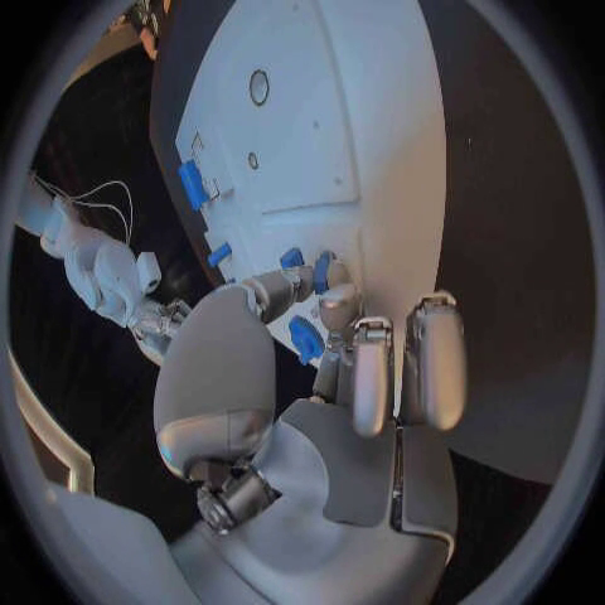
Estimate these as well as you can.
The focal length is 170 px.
How far is point (432, 207) from where the picture was taken, in cm? A rough figure will do.
Answer: 7cm
Please identify which of point (251, 144) and point (416, 193) is nearest the camera.
Answer: point (416, 193)
Report the depth value at point (354, 193). Measure in cm. A rough figure will do.
Answer: 9cm
Distance from camera: which is greater, point (385, 253) or point (202, 154)?
Answer: point (202, 154)
How far does point (409, 189) lie from the point of view of this shot, in cm? A rough figure will do.
Answer: 7cm
Work out how far point (416, 193) is from point (251, 144). Measure in cm. A rough figure will do.
Answer: 13cm
